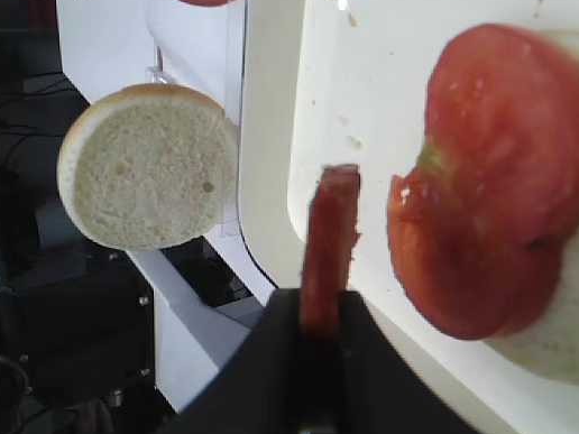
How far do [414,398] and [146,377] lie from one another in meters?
0.420

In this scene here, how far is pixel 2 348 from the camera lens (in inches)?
15.01

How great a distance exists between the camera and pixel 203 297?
43.4 cm

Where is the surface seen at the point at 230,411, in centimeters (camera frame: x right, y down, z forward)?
(-0.8, 2.6, 7.6)

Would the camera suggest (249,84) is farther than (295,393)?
Yes

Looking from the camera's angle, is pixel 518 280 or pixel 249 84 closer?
pixel 518 280

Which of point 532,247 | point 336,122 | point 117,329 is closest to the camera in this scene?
point 532,247

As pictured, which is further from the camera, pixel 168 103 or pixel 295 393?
pixel 168 103

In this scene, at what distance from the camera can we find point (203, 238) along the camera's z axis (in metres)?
0.411

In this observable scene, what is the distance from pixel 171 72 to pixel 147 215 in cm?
13.7

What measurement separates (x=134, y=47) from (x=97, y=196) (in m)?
0.212

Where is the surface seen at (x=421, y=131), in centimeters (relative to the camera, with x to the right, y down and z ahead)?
(4.6, -3.0, 18.9)

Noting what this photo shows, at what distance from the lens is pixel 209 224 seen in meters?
0.312

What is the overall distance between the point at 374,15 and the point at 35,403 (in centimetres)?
36.7

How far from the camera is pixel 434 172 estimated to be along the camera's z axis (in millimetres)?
160

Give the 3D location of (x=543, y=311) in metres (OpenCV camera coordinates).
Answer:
(0.068, 0.025, 0.145)

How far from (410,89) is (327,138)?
0.057 metres

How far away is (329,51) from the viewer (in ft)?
0.738

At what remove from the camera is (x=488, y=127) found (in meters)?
0.137

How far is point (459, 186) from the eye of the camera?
0.150 meters

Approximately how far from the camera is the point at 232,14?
0.236 m

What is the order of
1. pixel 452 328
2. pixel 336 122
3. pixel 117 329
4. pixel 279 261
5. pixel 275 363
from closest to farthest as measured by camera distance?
pixel 275 363 < pixel 452 328 < pixel 336 122 < pixel 279 261 < pixel 117 329
